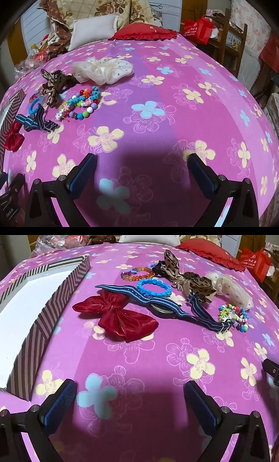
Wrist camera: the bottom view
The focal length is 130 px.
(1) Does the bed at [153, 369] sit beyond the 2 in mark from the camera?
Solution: Yes
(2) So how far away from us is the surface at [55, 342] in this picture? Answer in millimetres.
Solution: 136 mm
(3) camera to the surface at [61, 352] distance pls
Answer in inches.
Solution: 5 in
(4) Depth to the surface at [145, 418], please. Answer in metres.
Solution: 0.10 m
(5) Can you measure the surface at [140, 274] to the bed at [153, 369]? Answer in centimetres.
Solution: 22 cm
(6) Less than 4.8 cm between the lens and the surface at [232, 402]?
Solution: No
